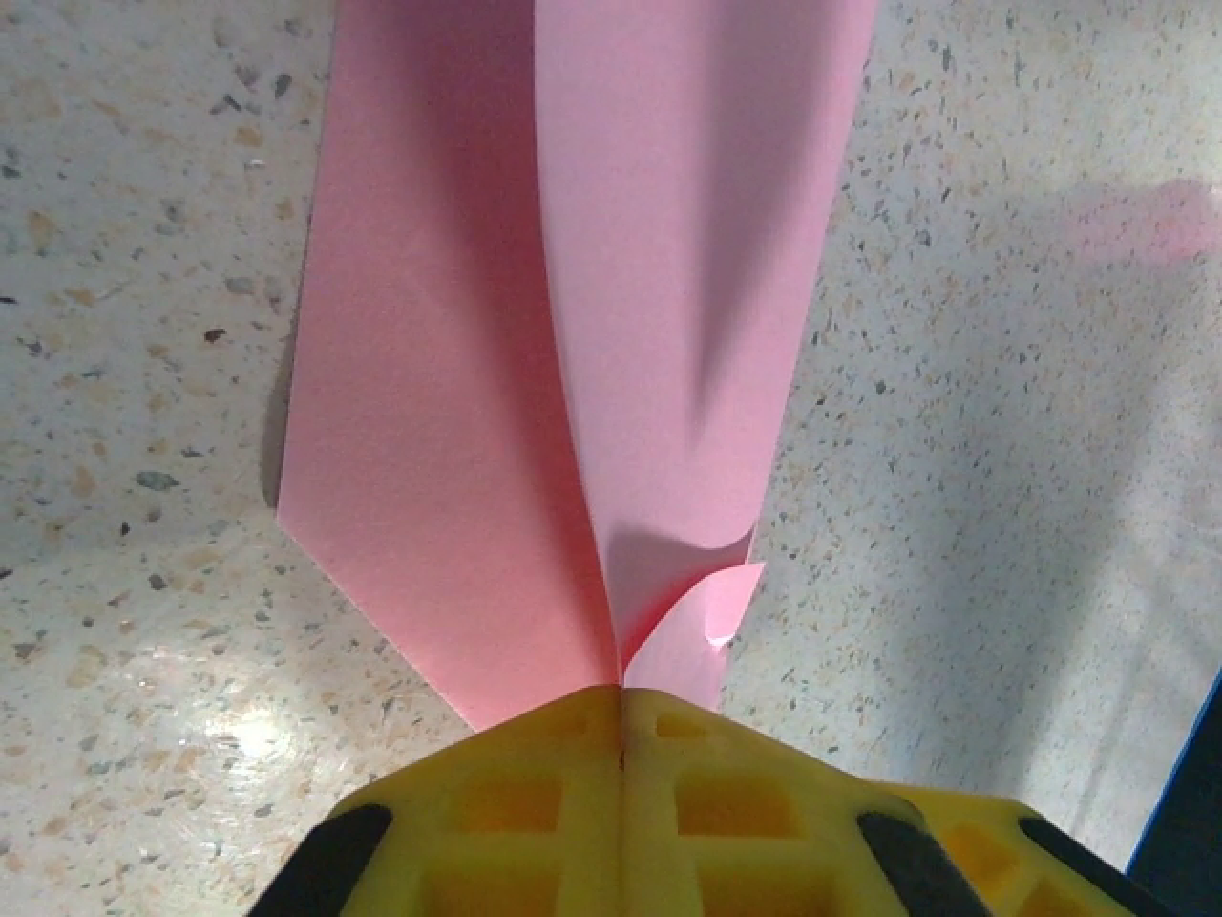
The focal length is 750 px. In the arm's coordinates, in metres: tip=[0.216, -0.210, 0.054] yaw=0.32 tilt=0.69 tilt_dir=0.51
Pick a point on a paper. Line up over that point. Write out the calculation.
Paper: pixel (527, 572)
Where the gripper would land: (456, 587)
Gap right in the image ≈ 0.013 m
Gap up in the image ≈ -0.001 m
Image right, in the arm's axes = (cos(yaw), sin(yaw)) = (cos(0.32), sin(0.32)) = (0.949, 0.315)
Image up, in the arm's axes = (-sin(yaw), cos(yaw)) = (-0.315, 0.949)
Move = gap right * image right + gap up * image up = 0.013 * (0.949, 0.315) + (-0.001) * (-0.315, 0.949) = (0.013, 0.003) m
Goal = tip + move = (0.216, -0.210) + (0.013, 0.003) = (0.229, -0.207) m
Length of the move = sqrt(0.013^2 + 0.003^2) = 0.013 m
Lined up already (within 0.02 m)? 0.013 < 0.02, so yes
